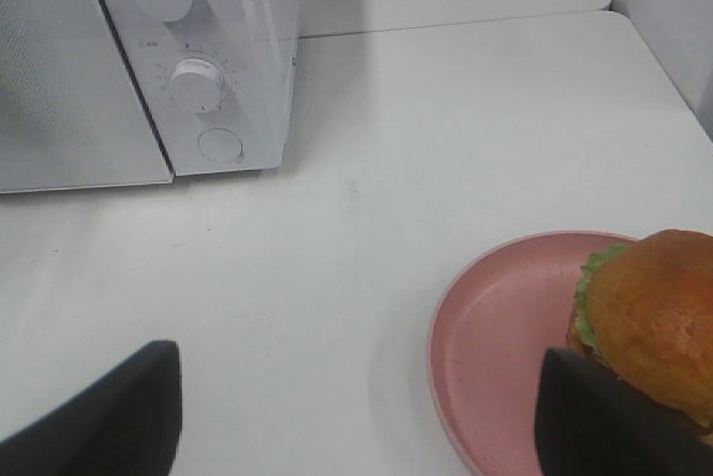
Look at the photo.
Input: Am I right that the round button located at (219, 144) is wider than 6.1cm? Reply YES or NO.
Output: NO.
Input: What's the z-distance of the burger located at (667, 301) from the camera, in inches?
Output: 11.5
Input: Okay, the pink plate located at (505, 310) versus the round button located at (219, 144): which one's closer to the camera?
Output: pink plate
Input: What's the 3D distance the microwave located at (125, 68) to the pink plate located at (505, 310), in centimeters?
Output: 31.7
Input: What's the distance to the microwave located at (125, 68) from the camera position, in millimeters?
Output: 448
